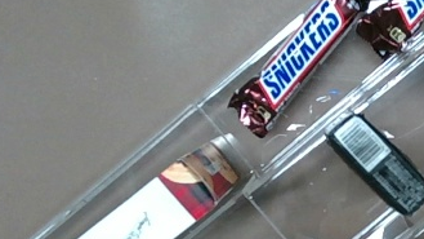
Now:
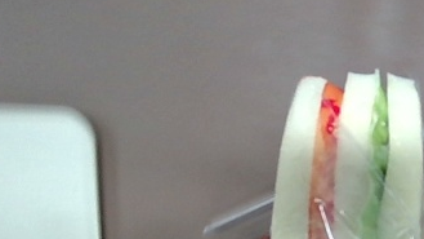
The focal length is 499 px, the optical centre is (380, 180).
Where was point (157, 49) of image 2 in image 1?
out of view
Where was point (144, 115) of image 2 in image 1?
out of view
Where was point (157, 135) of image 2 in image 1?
out of view
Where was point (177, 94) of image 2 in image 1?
out of view
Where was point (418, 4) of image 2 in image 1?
out of view
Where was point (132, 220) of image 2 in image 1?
out of view
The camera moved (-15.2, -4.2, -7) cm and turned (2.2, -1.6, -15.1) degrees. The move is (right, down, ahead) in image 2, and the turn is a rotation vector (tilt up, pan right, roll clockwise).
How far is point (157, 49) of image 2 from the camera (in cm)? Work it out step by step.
Same point in image 1: out of view, so can't triangulate
Estimated depth ≈ 49.9 cm
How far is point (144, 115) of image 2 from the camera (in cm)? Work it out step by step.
Same point in image 1: out of view, so can't triangulate
Estimated depth ≈ 50.8 cm
